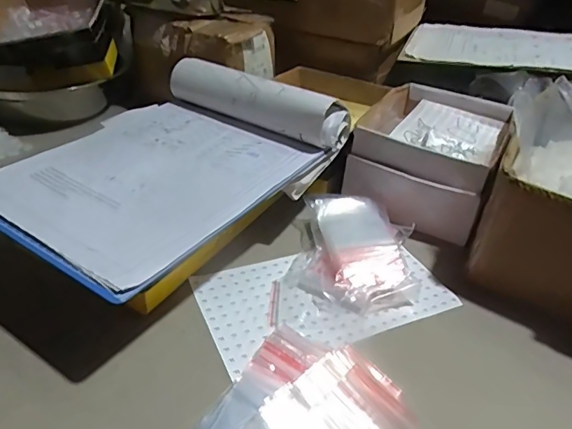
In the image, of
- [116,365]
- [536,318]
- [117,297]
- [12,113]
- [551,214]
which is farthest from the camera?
[12,113]

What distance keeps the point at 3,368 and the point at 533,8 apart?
113.2cm

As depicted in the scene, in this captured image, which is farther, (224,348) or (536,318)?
(536,318)

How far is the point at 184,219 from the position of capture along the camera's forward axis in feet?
1.361

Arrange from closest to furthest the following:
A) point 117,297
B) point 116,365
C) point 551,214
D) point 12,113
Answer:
point 117,297
point 116,365
point 551,214
point 12,113

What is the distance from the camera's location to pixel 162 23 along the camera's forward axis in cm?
73.3

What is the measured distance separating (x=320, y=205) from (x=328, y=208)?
11 millimetres

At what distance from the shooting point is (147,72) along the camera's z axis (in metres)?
0.757

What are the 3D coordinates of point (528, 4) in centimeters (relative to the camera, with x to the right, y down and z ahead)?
(51.2, -44.3, 102.3)

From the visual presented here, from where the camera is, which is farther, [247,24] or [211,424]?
[247,24]

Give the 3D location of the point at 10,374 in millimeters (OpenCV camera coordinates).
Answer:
(-209, 122, 369)

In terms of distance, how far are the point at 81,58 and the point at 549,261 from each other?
25.55 inches

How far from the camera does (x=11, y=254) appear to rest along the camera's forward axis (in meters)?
0.471

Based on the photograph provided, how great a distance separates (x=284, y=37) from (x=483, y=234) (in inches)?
18.89

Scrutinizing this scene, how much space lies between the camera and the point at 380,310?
452 millimetres

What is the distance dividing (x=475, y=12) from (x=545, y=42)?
0.807 ft

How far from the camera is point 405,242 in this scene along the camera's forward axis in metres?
0.537

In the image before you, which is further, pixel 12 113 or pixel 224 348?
pixel 12 113

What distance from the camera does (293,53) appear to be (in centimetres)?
79.8

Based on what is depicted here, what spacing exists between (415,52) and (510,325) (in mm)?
534

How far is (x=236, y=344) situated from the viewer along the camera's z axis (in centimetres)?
40.7

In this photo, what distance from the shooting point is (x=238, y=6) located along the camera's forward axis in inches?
29.96

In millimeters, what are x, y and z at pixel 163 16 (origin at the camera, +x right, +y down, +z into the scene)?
(-186, -300, 734)
